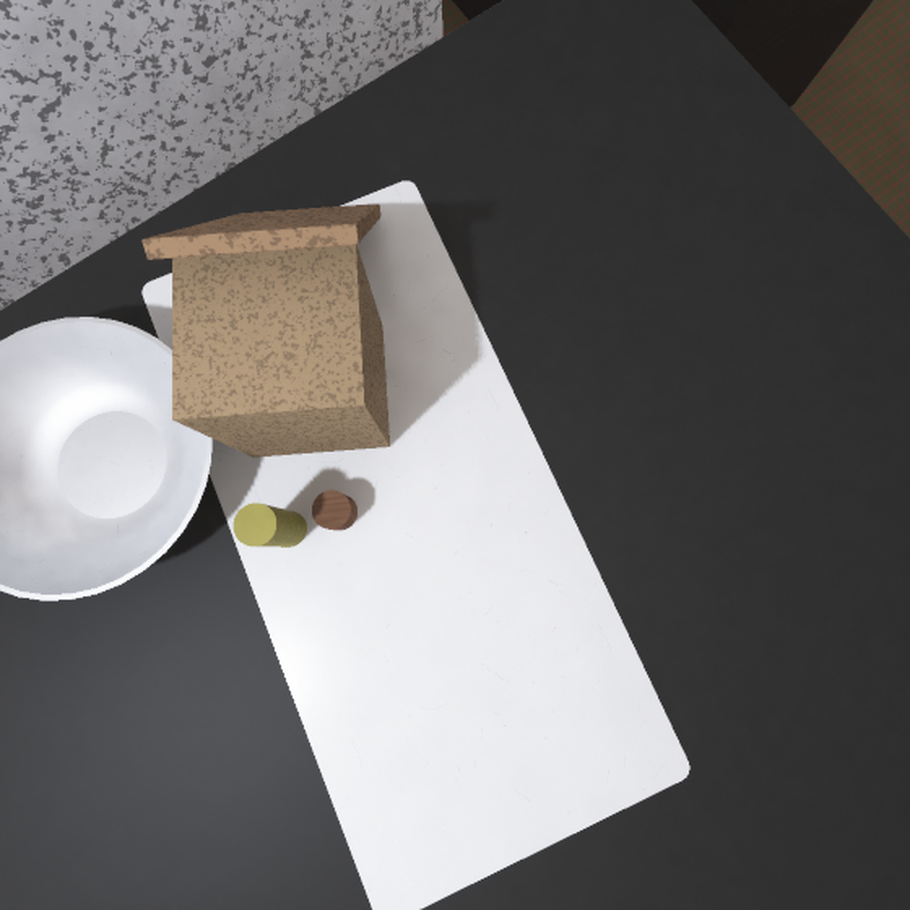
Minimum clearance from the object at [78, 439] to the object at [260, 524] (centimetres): 2.9
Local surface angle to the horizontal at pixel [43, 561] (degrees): 51
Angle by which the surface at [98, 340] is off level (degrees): 59
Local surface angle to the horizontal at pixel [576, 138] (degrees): 0
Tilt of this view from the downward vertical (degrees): 9
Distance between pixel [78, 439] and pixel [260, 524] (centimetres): 16.4
